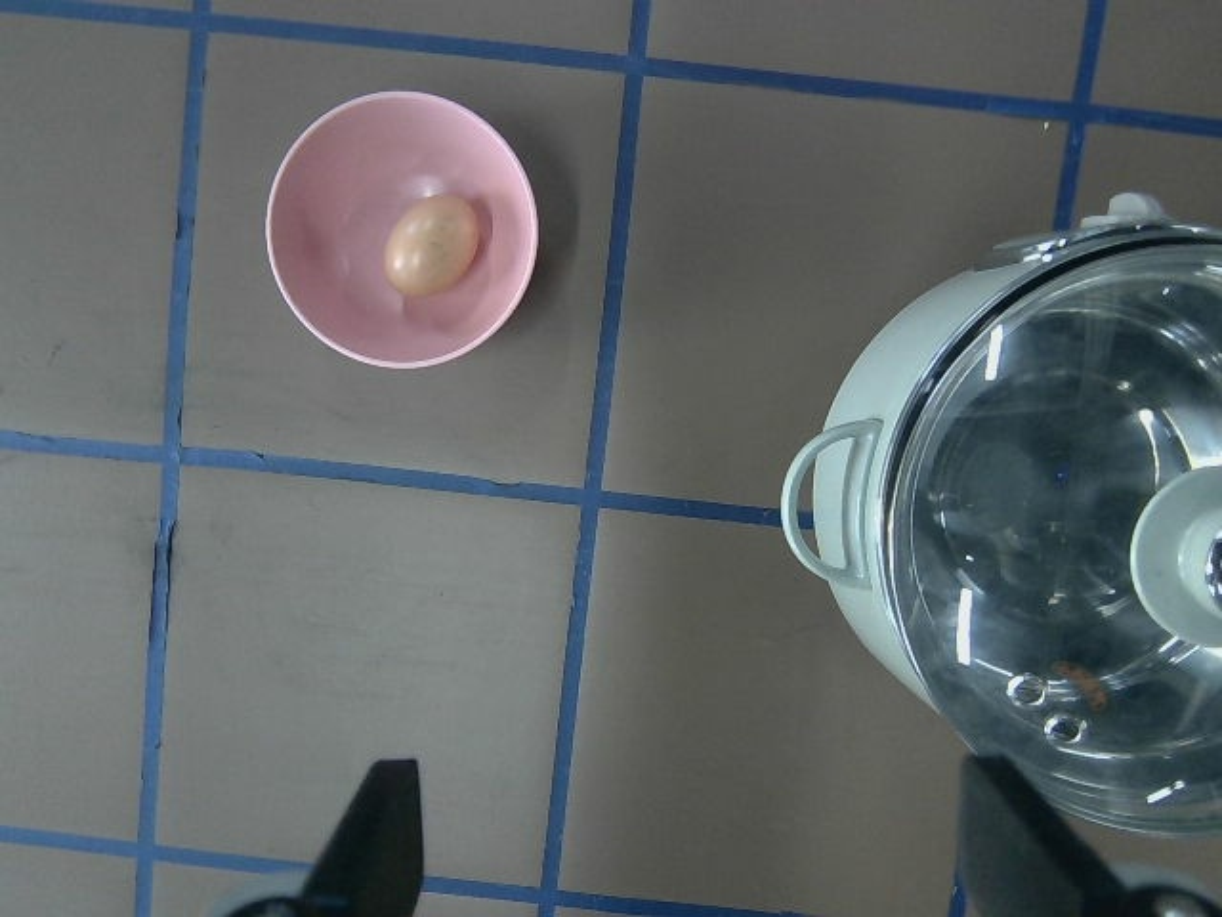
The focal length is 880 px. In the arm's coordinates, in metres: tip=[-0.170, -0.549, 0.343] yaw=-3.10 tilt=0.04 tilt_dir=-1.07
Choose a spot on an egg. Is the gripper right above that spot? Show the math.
Egg: at (430, 245)
Where the gripper would land: (649, 522)
Offset right in the picture ≈ -0.113 m
Offset up in the picture ≈ 0.150 m
Picture right, in the arm's axes = (cos(yaw), sin(yaw)) = (cos(-3.10), sin(-3.10)) = (-0.999, -0.042)
Picture up, in the arm's axes = (-sin(yaw), cos(yaw)) = (0.042, -0.999)
Move = offset right * picture right + offset up * picture up = -0.113 * (-0.999, -0.042) + 0.150 * (0.042, -0.999) = (0.119, -0.145) m
Goal = tip + move = (-0.170, -0.549) + (0.119, -0.145) = (-0.051, -0.694) m
Distance to move = sqrt(0.119^2 + (-0.145)^2) = 0.188 m
Lined up (within 0.02 m)? 0.188 >= 0.02, so no
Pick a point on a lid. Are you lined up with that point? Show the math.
Lid: at (1070, 535)
Where the gripper would land: (649, 522)
Offset right in the picture ≈ 0.211 m
Offset up in the picture ≈ -0.002 m
Picture right, in the arm's axes = (cos(yaw), sin(yaw)) = (cos(-3.10), sin(-3.10)) = (-0.999, -0.042)
Picture up, in the arm's axes = (-sin(yaw), cos(yaw)) = (0.042, -0.999)
Move = offset right * picture right + offset up * picture up = 0.211 * (-0.999, -0.042) + (-0.002) * (0.042, -0.999) = (-0.211, -0.007) m
Goal = tip + move = (-0.170, -0.549) + (-0.211, -0.007) = (-0.381, -0.556) m
Distance to move = sqrt((-0.211)^2 + (-0.007)^2) = 0.211 m
Lined up (within 0.02 m)? 0.211 >= 0.02, so no
